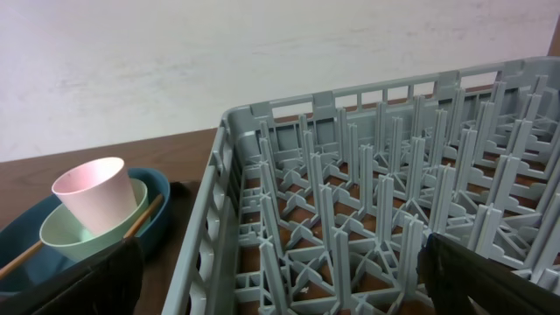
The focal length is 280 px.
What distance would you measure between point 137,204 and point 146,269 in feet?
0.272

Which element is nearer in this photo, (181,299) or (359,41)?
(181,299)

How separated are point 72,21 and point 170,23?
181mm

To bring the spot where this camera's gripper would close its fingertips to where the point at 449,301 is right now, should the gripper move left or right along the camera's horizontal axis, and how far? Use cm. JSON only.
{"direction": "right", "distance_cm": 5.0}

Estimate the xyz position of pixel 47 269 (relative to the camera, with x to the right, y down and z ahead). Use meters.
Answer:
(-0.269, 0.132, 0.330)

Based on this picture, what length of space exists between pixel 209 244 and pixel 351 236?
151 mm

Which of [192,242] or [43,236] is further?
[43,236]

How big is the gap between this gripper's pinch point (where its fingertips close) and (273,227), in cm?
16.8

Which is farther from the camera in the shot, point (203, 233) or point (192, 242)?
point (203, 233)

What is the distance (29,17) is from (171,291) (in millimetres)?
625

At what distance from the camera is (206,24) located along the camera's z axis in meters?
0.532

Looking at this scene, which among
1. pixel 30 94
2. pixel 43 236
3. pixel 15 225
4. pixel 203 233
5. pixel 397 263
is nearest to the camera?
pixel 203 233

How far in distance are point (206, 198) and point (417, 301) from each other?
197 mm

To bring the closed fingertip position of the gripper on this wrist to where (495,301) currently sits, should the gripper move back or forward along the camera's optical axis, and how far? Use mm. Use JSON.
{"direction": "back", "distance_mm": 31}

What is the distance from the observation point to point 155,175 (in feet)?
1.280

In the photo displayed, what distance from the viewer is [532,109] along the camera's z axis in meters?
0.328

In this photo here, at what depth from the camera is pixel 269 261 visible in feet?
0.674

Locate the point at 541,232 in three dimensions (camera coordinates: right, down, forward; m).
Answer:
(0.210, 0.060, 0.224)

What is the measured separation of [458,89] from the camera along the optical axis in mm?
406

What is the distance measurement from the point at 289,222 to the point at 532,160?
331 millimetres

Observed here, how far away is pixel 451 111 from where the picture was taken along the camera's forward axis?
0.417m

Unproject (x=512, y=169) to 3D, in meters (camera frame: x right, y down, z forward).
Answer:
(0.201, 0.011, 0.241)

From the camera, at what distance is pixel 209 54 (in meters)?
0.557

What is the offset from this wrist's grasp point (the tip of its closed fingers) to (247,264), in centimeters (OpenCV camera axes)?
(-3.1, 7.9, 20.3)

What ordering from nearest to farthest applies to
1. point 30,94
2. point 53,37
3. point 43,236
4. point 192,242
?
point 192,242 < point 43,236 < point 53,37 < point 30,94

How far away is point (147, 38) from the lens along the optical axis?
54.0cm

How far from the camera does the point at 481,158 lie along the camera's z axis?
1.214 ft
